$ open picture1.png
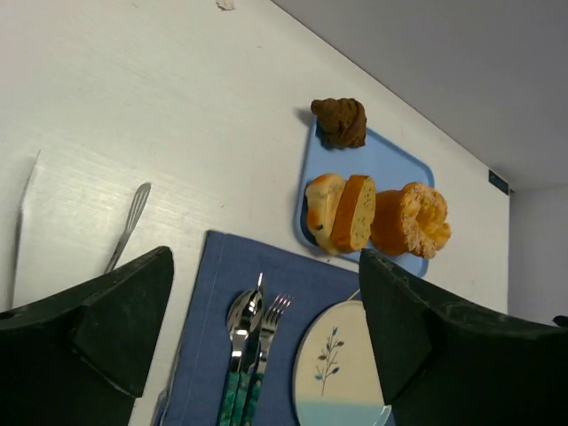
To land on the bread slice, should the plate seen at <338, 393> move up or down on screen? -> up
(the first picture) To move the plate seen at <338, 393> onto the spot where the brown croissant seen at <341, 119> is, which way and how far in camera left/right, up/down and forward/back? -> right: 0.5 centimetres, up: 38.3 centimetres and forward: 0.2 centimetres
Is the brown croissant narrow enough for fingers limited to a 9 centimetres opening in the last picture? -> yes
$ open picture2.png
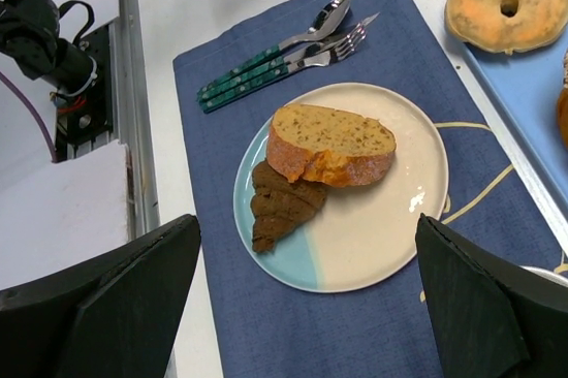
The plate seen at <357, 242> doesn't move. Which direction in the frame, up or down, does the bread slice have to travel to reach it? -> down
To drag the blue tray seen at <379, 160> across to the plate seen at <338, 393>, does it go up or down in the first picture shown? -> down
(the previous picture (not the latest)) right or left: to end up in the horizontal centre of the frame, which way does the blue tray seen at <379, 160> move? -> left
